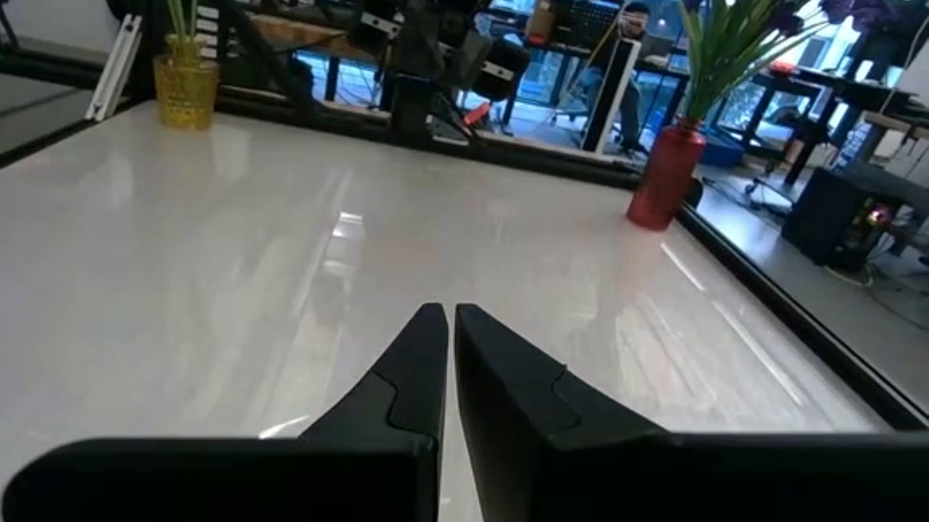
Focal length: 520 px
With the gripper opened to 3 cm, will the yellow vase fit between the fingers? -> no
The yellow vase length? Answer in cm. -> approx. 10.5 cm
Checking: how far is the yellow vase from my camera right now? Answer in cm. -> approx. 60.5 cm
